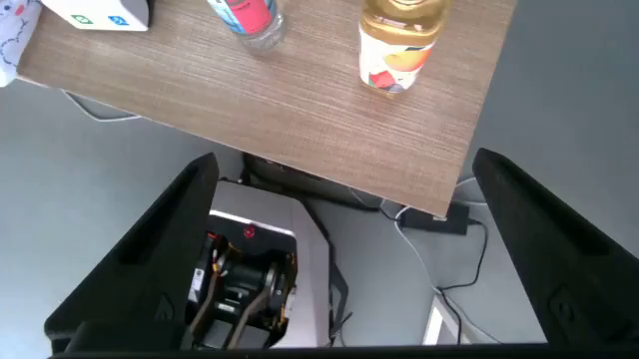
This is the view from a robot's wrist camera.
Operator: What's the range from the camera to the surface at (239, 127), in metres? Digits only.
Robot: 0.376
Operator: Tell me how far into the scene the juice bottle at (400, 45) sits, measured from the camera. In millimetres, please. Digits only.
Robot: 230
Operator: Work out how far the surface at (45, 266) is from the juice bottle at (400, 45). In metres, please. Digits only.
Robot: 1.429
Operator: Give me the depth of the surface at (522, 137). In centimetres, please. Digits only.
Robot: 102.0
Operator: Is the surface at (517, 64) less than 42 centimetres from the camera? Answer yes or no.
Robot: no
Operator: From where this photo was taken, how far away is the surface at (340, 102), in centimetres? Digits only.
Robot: 36.2
